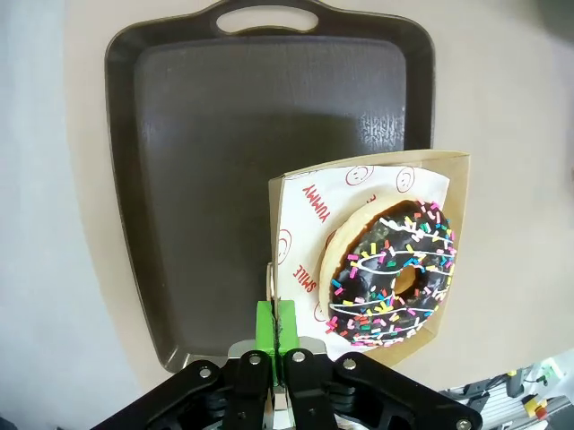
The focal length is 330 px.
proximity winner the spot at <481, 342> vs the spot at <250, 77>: the spot at <250, 77>
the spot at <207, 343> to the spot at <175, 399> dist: 310 millimeters
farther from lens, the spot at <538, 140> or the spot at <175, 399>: the spot at <538, 140>
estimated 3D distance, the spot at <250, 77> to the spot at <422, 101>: 153 millimeters
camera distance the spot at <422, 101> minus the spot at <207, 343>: -110 millimeters
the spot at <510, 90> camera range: 268 millimeters
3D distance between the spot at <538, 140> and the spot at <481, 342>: 292 millimeters
